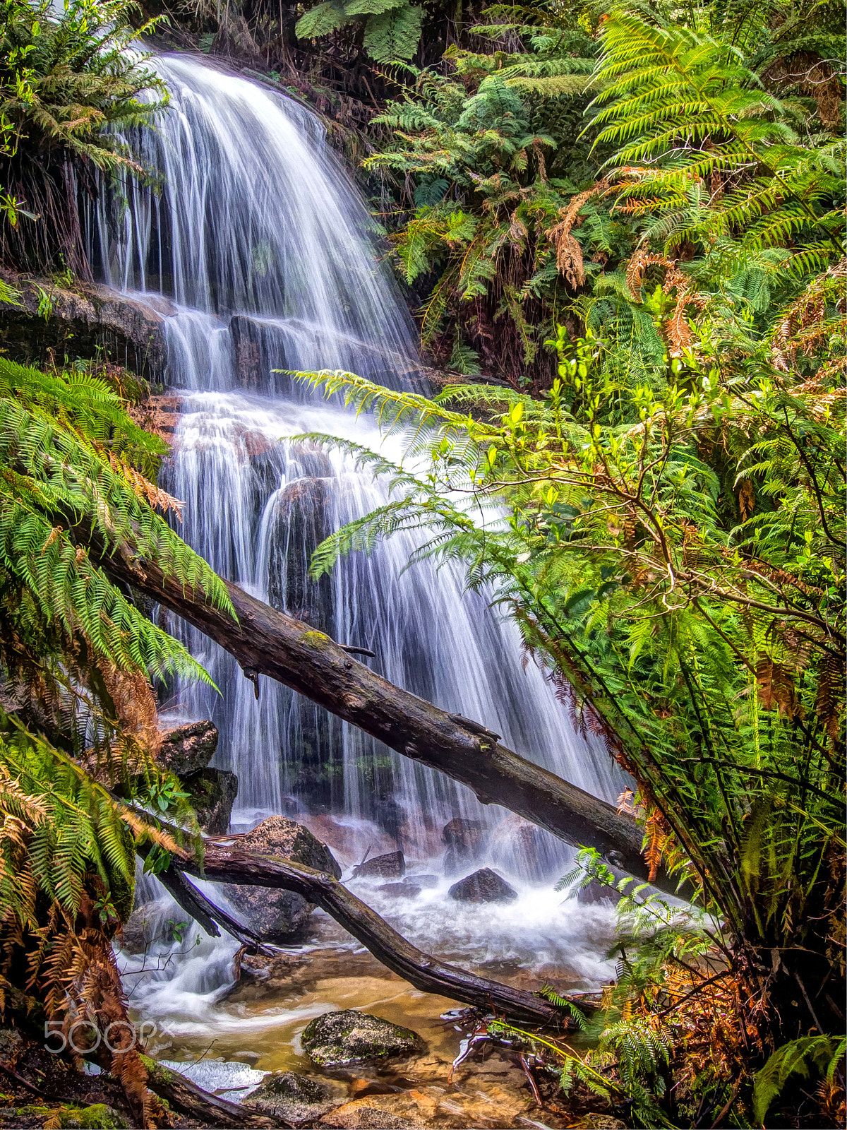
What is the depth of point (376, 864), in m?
4.676
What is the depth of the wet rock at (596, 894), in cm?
431.6
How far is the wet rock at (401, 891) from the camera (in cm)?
446.5
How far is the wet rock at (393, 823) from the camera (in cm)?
533.2
